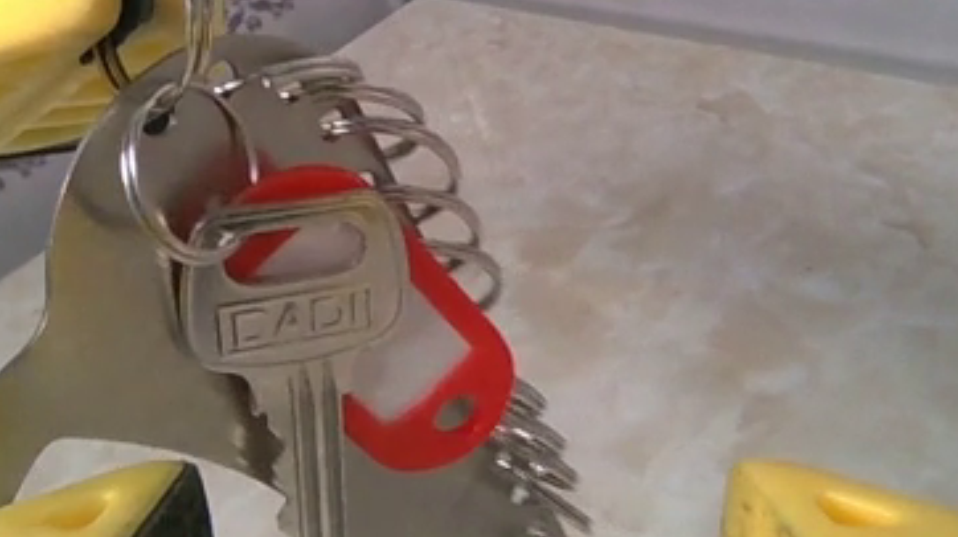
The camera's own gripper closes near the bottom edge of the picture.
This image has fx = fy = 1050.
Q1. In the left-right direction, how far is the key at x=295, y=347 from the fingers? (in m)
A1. left 0.018 m

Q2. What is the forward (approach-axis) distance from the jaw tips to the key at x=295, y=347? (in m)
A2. 0.019 m

